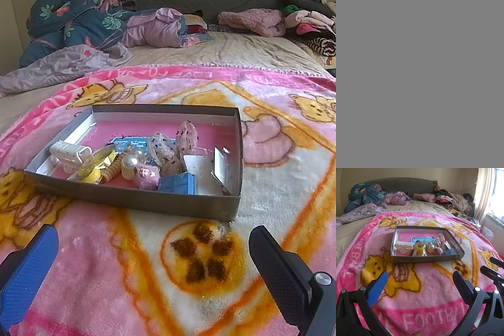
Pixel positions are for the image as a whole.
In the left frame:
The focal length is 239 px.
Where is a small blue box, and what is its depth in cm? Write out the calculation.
Position in the image: (177, 183)
Opposite edges: (158, 183), (195, 183)
Span in the image = 195 − 158 = 37 px
Real span ≈ 4.3 cm
Depth = focal length × real span ÷ span in the image = 239 × 4.3 ÷ 37 = 27.8 cm
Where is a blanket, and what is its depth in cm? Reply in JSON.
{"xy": [202, 262], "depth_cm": 22.3}
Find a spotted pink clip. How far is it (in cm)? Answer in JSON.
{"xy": [188, 136], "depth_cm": 34.0}
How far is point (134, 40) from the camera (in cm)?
125.2
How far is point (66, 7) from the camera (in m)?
1.156
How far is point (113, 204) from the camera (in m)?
0.296
